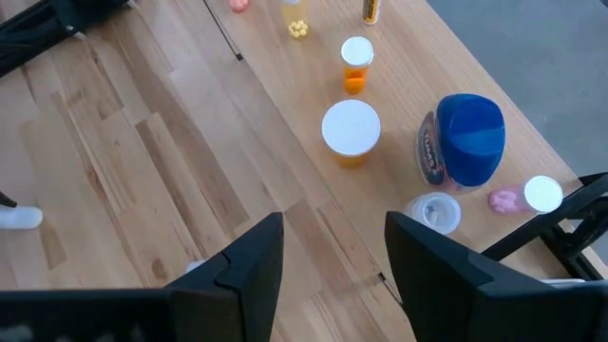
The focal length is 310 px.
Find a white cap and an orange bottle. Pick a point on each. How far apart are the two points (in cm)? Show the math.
White cap: pixel (351, 120), depth ~ 23.9 cm
Orange bottle: pixel (357, 48), depth ~ 25.3 cm
Offset across the image ~ 6.2 cm
Depth offset = 25.3 - 23.9 = 1.4 cm
Distance = sqrt(offset across the image**2 + depth offset**2) = sqrt(6.2**2 + 1.4**2) = 6.4 cm
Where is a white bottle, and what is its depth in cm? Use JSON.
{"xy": [22, 218], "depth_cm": 44.5}
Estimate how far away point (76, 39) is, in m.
0.531
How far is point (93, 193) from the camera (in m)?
0.474
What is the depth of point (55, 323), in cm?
3.6
